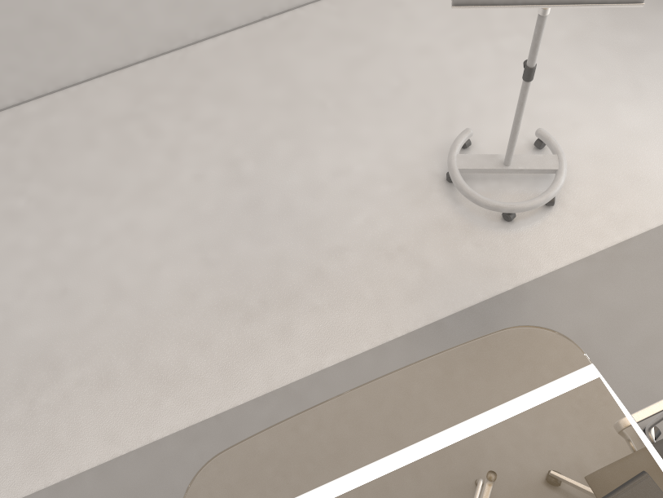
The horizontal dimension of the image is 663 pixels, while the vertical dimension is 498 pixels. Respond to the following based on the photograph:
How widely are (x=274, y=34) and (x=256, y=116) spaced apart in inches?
23.8

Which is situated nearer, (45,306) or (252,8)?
(45,306)

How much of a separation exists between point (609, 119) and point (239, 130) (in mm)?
1858

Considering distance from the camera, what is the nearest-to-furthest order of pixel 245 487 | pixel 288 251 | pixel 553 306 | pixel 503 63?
pixel 245 487 → pixel 553 306 → pixel 288 251 → pixel 503 63

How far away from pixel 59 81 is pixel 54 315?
1404 millimetres

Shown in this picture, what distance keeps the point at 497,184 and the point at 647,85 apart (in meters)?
1.00

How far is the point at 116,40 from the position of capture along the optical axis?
12.6 feet

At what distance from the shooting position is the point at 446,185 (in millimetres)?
3464

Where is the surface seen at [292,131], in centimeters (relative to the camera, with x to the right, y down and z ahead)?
(-20, -60, 370)

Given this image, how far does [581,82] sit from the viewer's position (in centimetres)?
374

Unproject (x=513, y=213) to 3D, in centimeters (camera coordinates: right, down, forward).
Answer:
(83, -16, 331)

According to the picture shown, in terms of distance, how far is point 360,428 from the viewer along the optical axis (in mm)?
2152

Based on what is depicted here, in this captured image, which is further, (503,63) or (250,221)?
(503,63)

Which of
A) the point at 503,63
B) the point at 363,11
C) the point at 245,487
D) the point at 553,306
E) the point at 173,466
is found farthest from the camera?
the point at 363,11

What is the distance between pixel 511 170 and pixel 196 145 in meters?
1.57

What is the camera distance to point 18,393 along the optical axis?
3055mm

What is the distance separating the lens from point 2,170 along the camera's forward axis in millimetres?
3685

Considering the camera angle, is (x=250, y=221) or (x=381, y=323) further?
(x=250, y=221)

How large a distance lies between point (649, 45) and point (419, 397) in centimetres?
266

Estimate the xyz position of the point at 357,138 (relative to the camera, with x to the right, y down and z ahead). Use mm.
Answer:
(129, -554, 3645)

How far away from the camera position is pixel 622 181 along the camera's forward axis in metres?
3.41

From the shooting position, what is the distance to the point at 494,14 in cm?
404

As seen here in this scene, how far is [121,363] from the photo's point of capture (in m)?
3.10
